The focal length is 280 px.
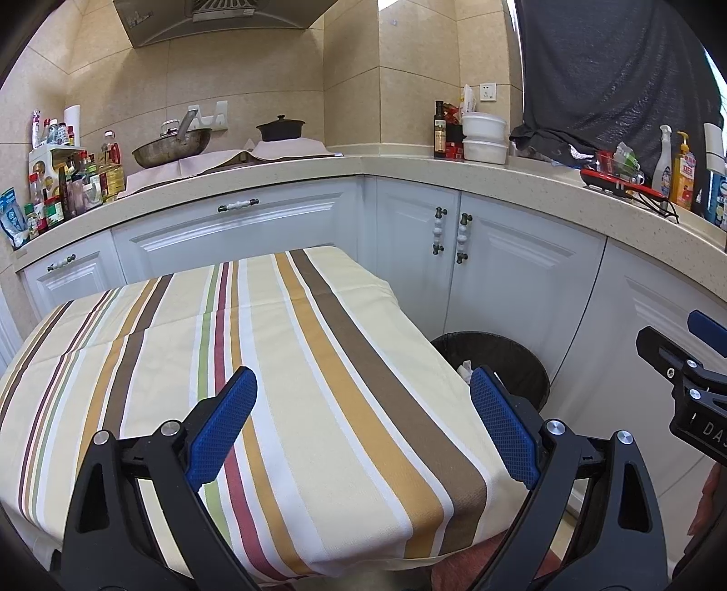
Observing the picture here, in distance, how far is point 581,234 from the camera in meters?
0.365

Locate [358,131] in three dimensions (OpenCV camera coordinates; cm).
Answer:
(-2.5, -65.7, 100.2)

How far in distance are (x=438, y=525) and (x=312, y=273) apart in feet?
1.317

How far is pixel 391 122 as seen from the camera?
895 mm

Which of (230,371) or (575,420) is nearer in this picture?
(230,371)

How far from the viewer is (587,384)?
401 millimetres

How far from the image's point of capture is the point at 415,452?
183 millimetres

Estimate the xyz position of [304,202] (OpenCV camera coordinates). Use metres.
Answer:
(-0.183, -0.277, 0.803)

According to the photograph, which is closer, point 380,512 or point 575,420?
point 380,512

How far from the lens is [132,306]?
14.56 inches

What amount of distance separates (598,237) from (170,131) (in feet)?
3.909

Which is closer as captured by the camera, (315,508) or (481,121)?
(315,508)

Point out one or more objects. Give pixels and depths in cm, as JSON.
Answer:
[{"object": "striped tablecloth", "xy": [227, 364], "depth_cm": 26.7}, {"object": "wok", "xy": [170, 148], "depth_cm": 64.2}]

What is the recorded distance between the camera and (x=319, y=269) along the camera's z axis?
0.475 m

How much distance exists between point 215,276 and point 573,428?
808 mm

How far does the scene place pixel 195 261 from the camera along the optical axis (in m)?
0.687

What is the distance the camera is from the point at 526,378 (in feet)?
1.620

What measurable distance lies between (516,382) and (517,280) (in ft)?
0.707
